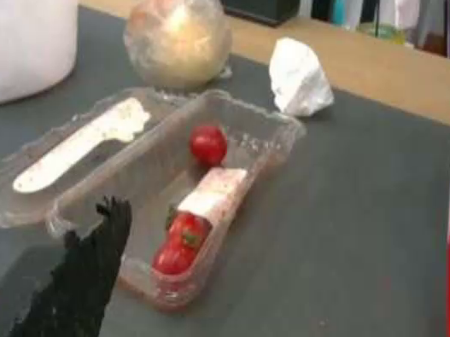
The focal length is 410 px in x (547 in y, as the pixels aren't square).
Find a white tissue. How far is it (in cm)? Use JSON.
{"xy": [300, 85], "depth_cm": 42.4}
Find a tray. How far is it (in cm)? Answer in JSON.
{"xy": [155, 175], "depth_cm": 32.6}
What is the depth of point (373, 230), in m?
0.323
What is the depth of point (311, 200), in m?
0.341
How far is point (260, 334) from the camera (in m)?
0.241
